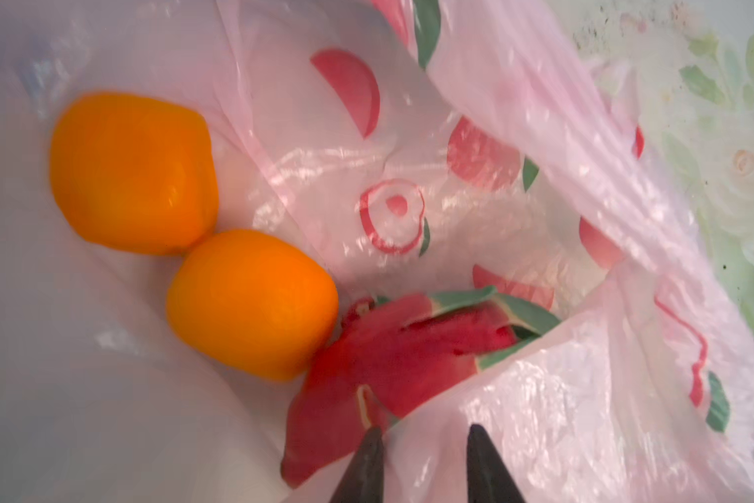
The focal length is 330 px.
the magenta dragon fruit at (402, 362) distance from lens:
5.2 in
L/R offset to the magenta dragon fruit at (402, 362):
left: 0.3 in
